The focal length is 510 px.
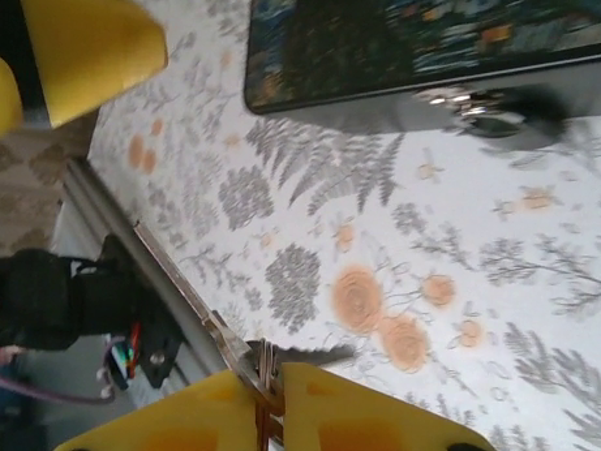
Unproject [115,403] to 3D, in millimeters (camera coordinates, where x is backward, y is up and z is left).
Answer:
(-561, -198, 206)

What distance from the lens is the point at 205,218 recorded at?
457mm

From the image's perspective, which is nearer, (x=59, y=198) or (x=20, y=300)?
(x=20, y=300)

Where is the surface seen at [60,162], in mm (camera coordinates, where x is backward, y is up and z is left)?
(-743, 96, 364)

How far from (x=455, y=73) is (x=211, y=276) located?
30.8cm

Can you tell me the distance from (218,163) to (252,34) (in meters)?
0.184

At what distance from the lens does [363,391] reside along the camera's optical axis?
0.081 metres

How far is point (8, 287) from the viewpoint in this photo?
43.7cm

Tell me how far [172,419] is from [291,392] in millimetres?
18

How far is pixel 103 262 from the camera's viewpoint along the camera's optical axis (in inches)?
21.63

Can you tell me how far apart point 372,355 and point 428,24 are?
19.6cm

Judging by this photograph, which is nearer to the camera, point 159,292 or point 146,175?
point 159,292

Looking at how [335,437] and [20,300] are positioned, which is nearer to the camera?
[335,437]

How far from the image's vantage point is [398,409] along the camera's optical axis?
75 millimetres

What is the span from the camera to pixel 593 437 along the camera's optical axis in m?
0.227

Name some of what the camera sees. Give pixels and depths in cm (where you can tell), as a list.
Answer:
- small silver clasp [489, 117]: 21.3 cm
- silver key [301, 353]

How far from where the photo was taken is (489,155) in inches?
10.41

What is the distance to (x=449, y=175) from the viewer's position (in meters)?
0.281
